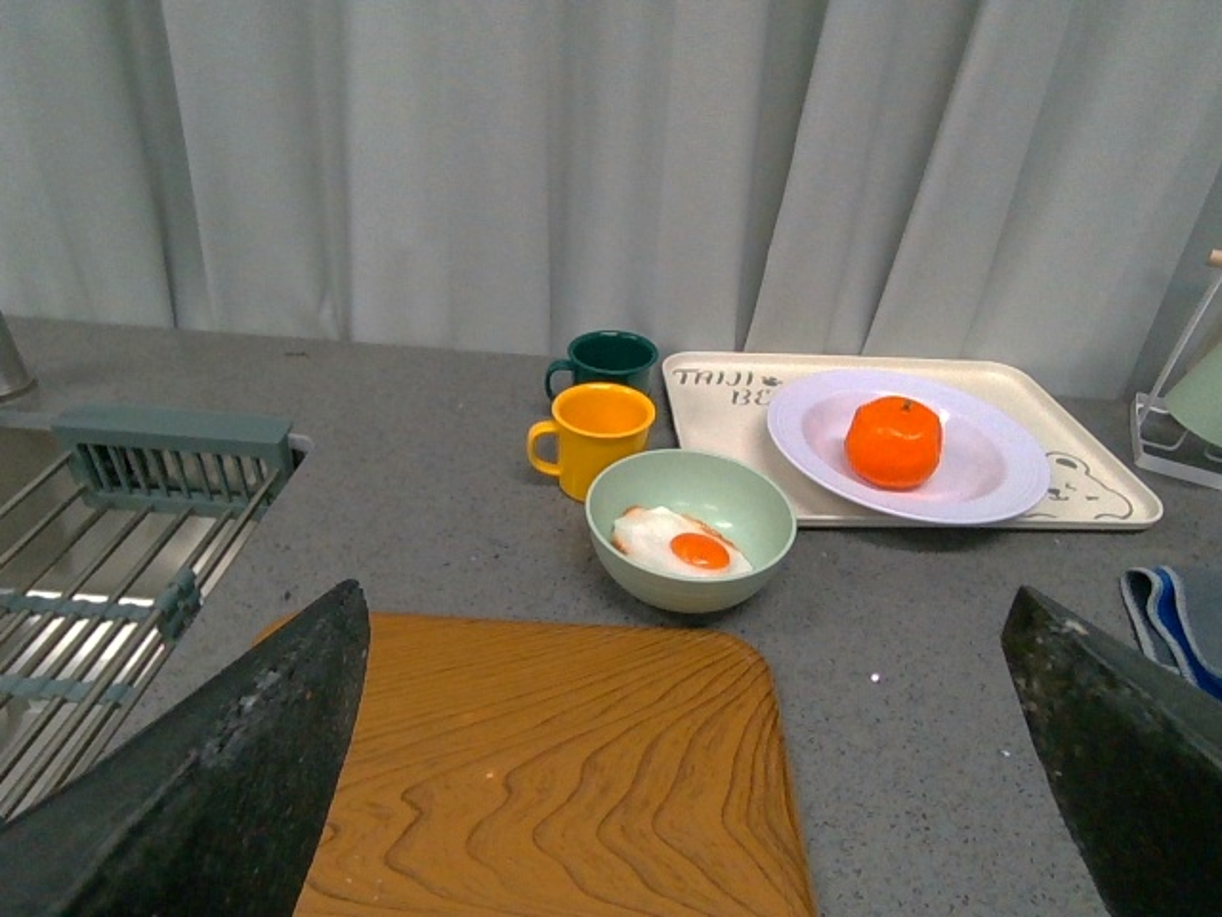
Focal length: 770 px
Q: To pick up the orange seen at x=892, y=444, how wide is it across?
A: roughly 6.9 cm
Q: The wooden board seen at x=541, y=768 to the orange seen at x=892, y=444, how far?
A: roughly 36.1 cm
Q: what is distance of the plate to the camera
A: roughly 62.2 cm
